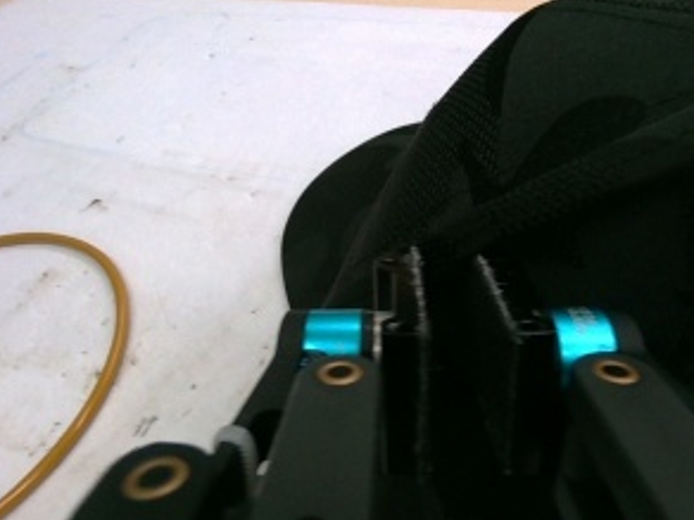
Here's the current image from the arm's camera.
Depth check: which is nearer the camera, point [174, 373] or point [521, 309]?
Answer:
Point [521, 309].
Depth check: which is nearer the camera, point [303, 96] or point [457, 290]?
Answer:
Point [457, 290].
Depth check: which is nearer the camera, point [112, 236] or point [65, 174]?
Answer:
Point [112, 236].
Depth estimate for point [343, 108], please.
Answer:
314 millimeters.
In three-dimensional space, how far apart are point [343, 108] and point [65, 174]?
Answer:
166 millimeters.
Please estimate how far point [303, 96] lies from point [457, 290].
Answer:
261 millimeters.
